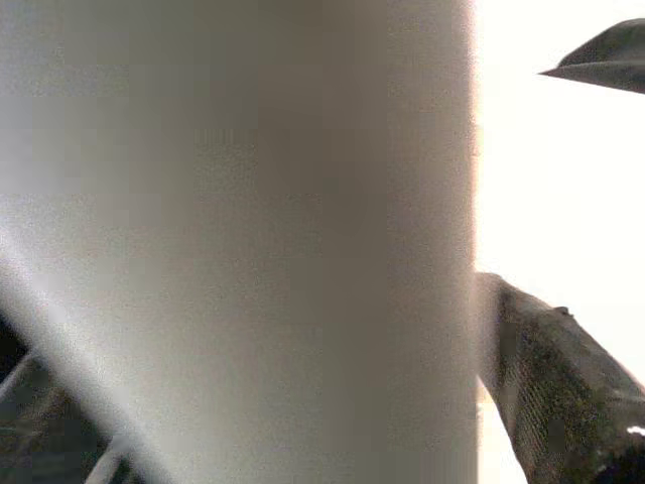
<question>Distance from the point at <259, 36> to the point at <42, 368>? (in cm) No need to be exact.</question>
<answer>about 6 centimetres</answer>
<question>Can you tell how far the point at <205, 46> is from the camera? (in cm) No need to be exact.</question>
<answer>about 6 centimetres</answer>
<question>Tell me the distance between the camera and the point at <31, 399>. (in cm) No need to be exact.</question>
<answer>about 6 centimetres</answer>
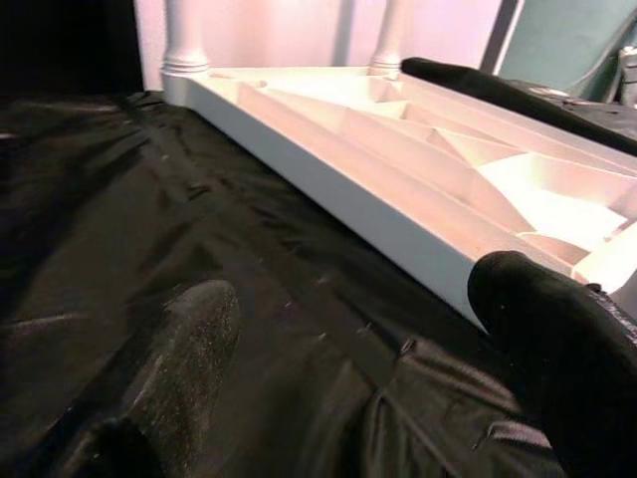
<question>Distance from the point at <231, 167> to the point at <51, 378>? (in cm) No need to be exact.</question>
<answer>about 24 centimetres</answer>
<question>Can you tell how far the point at <578, 152> is from the camera? (in cm) No need to be exact.</question>
<answer>about 43 centimetres</answer>
<question>Tell me the distance between the camera and the point at <231, 167>. (in cm) No need to be exact.</question>
<answer>about 37 centimetres</answer>
